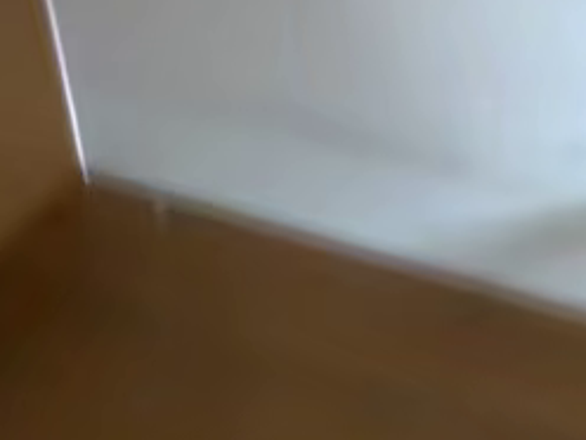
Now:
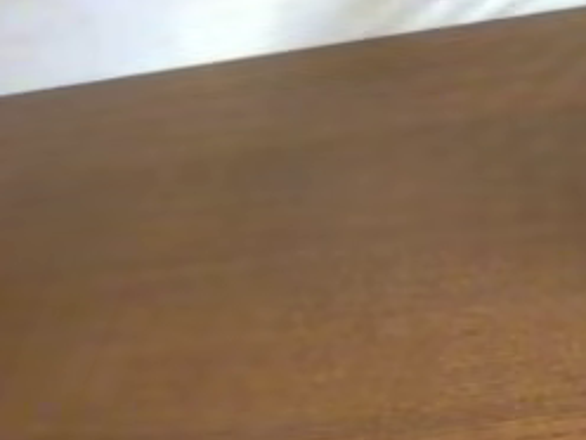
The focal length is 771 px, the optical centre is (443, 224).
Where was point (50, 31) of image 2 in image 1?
[245, 171]
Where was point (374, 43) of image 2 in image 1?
[484, 285]
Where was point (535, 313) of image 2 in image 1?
out of view
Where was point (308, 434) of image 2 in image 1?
out of view
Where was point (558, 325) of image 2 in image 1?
out of view
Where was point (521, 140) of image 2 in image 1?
out of view
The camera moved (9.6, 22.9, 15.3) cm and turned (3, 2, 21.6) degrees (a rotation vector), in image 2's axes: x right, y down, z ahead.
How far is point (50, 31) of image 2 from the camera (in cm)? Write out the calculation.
Match in image 1: (245, 171)
Lens distortion: small
Without the rotation = (245, 171) rotated by (-3, -2, -21.6) degrees = (218, 293)
Shift in y = 293 - 31 = 262 px
Pixels from centre = 293 - 224 = 69 px
Depth = (focal length × move down - pixels from centre × move ahead) / shift = (771 × 22.9 - 69 × 15.3) / 262 = (17655.9 - 1055.7) / 262 = 16600.2 / 262 = 63.4 cm
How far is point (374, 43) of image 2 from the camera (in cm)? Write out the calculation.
Match in image 1: (484, 285)
Lens distortion: small
Without the rotation = (484, 285) rotated by (-3, -2, -21.6) degrees = (485, 310)
Shift in y = 310 - 43 = 267 px
Pixels from centre = 310 - 224 = 86 px
Depth = (focal length × move down - pixels from centre × move ahead) / shift = (771 × 22.9 - 86 × 15.3) / 267 = (17655.9 - 1315.8) / 267 = 16340.1 / 267 = 61.2 cm
